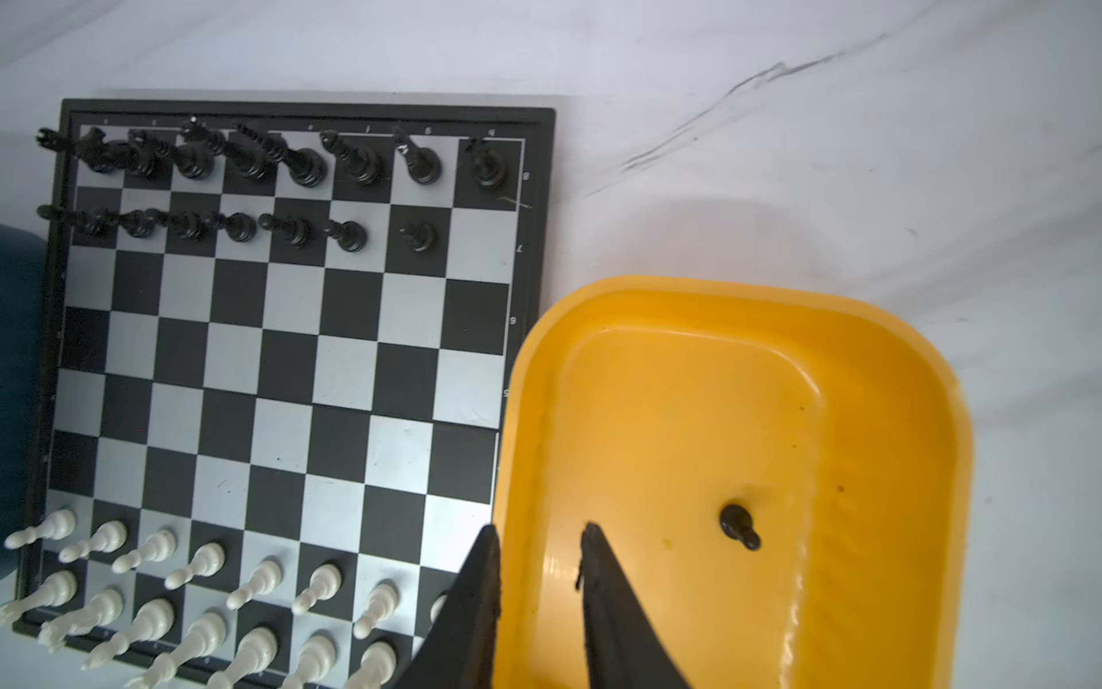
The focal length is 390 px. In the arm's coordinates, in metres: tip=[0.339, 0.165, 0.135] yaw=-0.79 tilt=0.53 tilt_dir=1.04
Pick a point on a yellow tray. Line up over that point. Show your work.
Yellow tray: at (715, 287)
Spot straight below the gripper: (565, 434)
Error right in the image ≈ 0.061 m
Error up in the image ≈ 0.065 m
Image right, in the arm's axes = (cos(yaw), sin(yaw)) = (cos(-0.79), sin(-0.79)) = (0.704, -0.710)
Image up, in the arm's axes = (-sin(yaw), cos(yaw)) = (0.710, 0.704)
Move = error right × image right + error up × image up = 0.061 × (0.704, -0.710) + 0.065 × (0.710, 0.704) = (0.089, 0.002) m
Target = tip + move = (0.339, 0.165) + (0.089, 0.002) = (0.428, 0.167) m
Length of the move = √(0.089² + 0.002²) = 0.089 m
Lined up already (within 0.02 m)? 0.089 ≥ 0.02, so no
